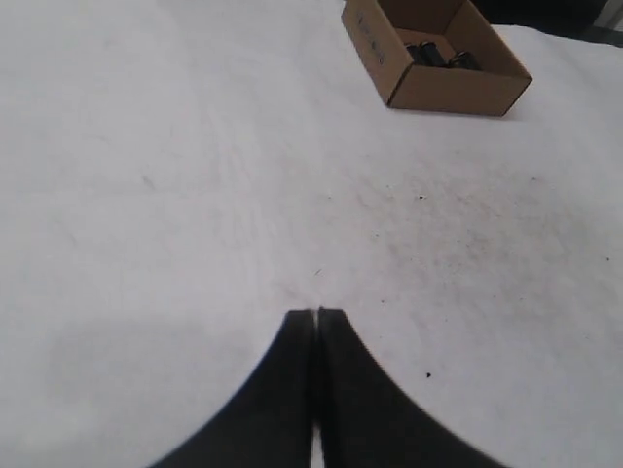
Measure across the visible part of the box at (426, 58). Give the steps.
Actual span ≈ 16.0 cm
Edge pixels: (360, 58), (517, 58)
Span in pixels = 517 - 360 = 157 px
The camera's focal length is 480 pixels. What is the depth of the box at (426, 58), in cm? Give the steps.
Depth = focal length × actual span / span in pixels = 480 × 16.0 / 157 = 48.9 cm
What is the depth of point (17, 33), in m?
0.347
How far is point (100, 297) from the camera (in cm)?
24.8
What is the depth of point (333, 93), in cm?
43.2
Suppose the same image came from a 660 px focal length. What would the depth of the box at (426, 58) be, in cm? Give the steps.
Depth = focal length × actual span / span in pixels = 660 × 16.0 / 157 = 67.3 cm
